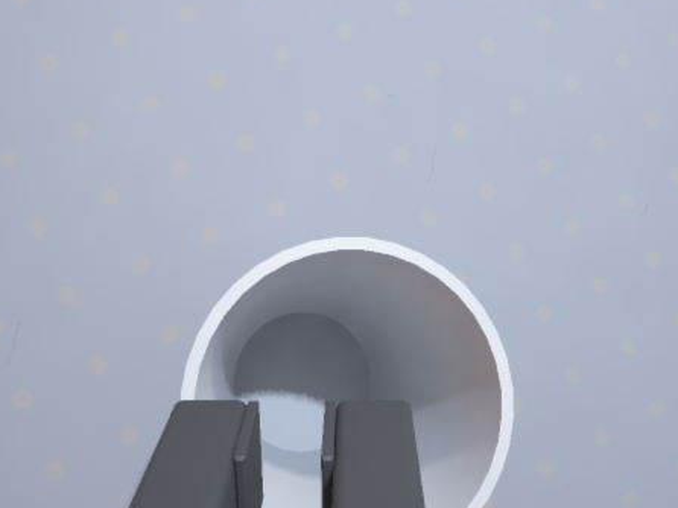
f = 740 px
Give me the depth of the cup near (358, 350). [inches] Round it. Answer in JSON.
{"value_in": 11}
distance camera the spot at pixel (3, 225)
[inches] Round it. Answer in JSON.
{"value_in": 10}
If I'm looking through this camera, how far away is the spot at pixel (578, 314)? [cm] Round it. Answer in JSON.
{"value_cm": 30}
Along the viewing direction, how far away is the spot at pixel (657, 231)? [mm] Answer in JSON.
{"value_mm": 307}
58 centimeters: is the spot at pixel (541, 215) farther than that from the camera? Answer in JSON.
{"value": false}
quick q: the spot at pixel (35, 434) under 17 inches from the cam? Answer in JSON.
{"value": true}
